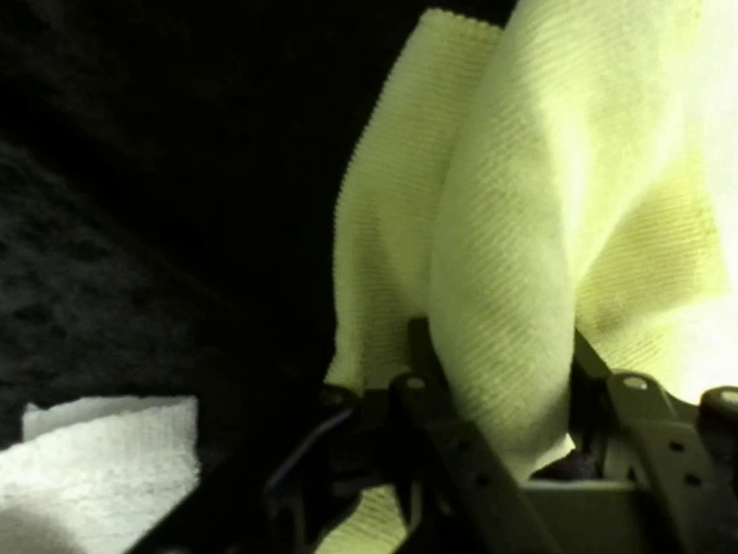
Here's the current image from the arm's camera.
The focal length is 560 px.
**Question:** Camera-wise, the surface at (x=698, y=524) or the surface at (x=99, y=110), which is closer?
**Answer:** The surface at (x=698, y=524).

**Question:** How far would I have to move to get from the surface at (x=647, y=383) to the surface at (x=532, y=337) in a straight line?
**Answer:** Approximately 2.7 cm.

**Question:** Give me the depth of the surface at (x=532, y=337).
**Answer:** Approximately 12.6 cm.

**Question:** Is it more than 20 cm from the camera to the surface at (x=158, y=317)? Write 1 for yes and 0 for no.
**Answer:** 0

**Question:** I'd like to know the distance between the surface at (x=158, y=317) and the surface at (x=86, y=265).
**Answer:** Approximately 2.2 cm.

